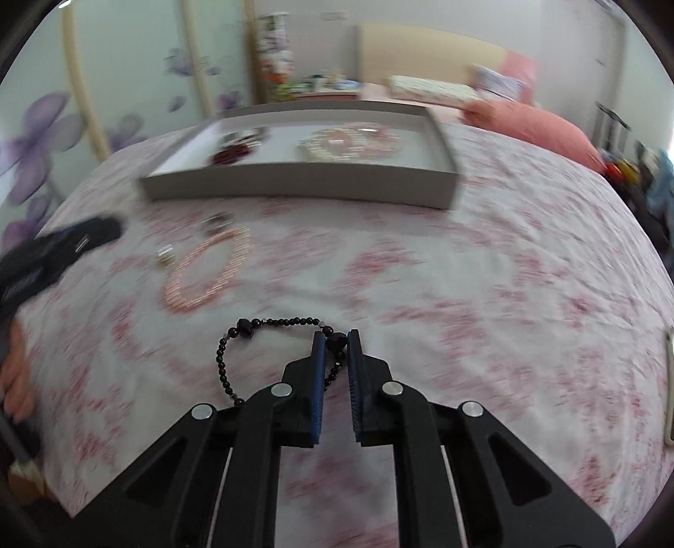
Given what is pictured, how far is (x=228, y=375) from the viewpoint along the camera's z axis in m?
0.121

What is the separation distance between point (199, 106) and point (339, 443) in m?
1.738

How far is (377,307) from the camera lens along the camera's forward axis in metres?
0.144

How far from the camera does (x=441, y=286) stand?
15.0 cm

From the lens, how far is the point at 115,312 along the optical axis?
14.5cm

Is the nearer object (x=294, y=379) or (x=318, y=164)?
(x=294, y=379)

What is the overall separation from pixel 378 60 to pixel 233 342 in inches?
86.33

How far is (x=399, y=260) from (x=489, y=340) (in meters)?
0.076

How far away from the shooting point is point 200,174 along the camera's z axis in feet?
0.650

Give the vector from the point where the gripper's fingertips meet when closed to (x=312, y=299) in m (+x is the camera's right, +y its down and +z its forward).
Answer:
(-0.015, -0.021, 0.019)

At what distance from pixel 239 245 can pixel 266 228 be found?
25 millimetres

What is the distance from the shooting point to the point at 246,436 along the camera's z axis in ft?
0.172

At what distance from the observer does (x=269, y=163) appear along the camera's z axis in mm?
184

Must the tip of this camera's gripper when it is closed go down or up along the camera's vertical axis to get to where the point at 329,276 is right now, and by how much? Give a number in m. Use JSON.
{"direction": "up", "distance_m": 0.035}

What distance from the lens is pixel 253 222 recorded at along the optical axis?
0.195 m

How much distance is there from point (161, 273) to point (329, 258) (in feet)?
0.430

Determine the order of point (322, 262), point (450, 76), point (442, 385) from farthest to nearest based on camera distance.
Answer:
point (450, 76) > point (322, 262) > point (442, 385)

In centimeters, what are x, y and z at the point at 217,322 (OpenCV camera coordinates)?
(-7.0, 2.9, 14.1)

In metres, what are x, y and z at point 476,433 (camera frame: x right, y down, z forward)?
(0.036, 0.041, 0.050)

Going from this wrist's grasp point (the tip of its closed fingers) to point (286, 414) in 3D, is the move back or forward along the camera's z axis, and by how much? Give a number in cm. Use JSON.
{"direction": "back", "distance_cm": 6.3}

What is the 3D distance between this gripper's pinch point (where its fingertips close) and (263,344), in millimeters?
40

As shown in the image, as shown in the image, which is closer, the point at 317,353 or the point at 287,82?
the point at 317,353

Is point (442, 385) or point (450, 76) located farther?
point (450, 76)

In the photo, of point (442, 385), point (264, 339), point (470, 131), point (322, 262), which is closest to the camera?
point (442, 385)

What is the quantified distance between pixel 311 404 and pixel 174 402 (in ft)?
0.315

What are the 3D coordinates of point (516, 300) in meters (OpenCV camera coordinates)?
(0.117, 0.018, 0.139)

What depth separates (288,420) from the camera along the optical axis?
2.53 inches
